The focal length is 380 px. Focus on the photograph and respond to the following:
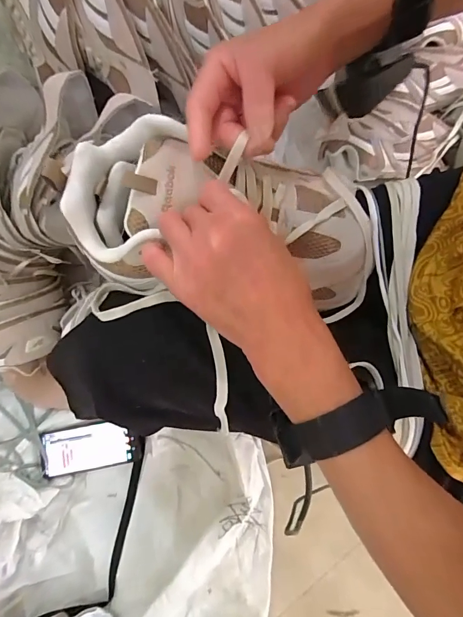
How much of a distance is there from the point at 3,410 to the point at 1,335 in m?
0.176

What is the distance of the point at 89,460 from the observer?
2.127ft

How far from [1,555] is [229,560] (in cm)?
34.7

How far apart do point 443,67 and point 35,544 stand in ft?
3.478

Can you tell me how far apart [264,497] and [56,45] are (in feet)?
2.373

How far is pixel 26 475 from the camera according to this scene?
62.3 centimetres

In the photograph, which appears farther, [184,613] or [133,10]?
[184,613]

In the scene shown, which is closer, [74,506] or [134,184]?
[134,184]

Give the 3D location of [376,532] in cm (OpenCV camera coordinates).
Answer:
(7.4, 11.5, 19.5)

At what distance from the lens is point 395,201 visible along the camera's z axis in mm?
374

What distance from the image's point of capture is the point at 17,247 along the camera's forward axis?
0.556 meters

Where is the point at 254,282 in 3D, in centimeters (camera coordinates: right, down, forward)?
(1.3, -1.5, 21.7)

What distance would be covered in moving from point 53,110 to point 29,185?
97 millimetres

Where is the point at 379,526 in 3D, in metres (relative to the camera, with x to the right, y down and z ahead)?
(0.076, 0.111, 0.195)

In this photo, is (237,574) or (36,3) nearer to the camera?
(36,3)

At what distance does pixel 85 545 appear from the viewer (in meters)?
0.631

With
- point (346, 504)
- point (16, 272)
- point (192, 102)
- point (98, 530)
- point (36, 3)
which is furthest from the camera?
point (98, 530)

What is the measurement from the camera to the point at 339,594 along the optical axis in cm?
62.6

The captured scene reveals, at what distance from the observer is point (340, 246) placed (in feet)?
1.037

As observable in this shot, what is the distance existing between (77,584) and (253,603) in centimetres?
28.5

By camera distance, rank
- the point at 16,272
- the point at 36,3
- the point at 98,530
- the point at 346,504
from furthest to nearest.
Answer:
1. the point at 98,530
2. the point at 16,272
3. the point at 36,3
4. the point at 346,504

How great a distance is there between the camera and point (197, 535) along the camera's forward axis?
612mm

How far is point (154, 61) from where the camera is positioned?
495 mm
